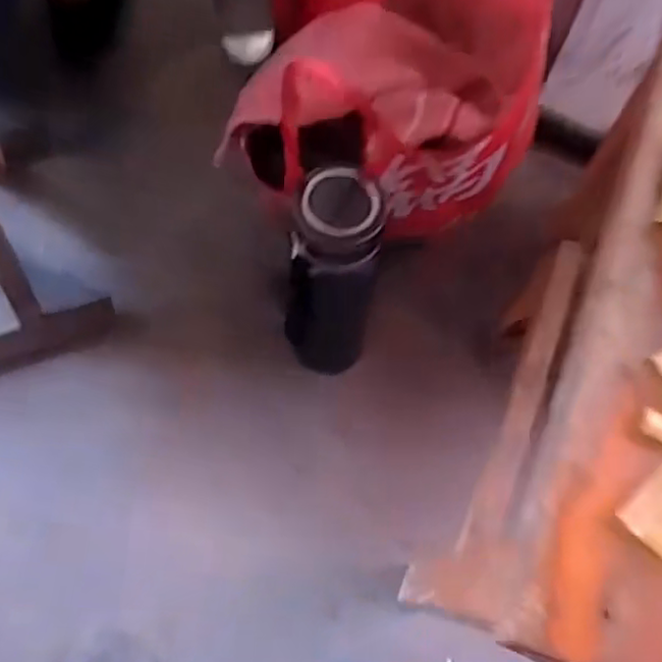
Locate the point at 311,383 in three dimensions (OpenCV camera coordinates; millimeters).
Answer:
(-21, 54, 691)

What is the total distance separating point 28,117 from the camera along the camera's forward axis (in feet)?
2.466

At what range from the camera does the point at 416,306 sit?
0.718 metres

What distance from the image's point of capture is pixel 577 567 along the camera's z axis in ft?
0.700

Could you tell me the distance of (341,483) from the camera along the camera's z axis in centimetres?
67.0

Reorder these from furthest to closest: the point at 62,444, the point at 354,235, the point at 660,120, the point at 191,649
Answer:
the point at 62,444
the point at 191,649
the point at 354,235
the point at 660,120

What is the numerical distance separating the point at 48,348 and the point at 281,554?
1.030 ft

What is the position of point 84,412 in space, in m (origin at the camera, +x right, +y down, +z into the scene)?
(-0.248, 0.082, 0.669)

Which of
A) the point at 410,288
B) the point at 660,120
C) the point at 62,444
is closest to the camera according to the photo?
the point at 660,120

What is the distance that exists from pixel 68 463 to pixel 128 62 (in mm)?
484

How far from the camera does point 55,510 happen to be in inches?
24.73

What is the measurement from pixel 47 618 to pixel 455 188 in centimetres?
52.0

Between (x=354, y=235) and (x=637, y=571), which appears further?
(x=354, y=235)

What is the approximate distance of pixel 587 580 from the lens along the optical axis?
0.696 ft

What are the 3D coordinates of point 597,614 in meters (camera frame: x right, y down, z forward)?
(0.084, 0.089, 0.209)

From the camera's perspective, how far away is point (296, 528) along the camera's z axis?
0.651 meters

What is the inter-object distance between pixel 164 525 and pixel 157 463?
59 mm

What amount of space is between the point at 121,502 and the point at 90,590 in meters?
0.080

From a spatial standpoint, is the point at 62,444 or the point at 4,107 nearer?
the point at 62,444

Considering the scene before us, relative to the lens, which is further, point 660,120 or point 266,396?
point 266,396

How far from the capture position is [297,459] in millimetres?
673

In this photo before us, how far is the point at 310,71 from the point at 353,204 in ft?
0.464

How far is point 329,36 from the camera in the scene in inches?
20.09
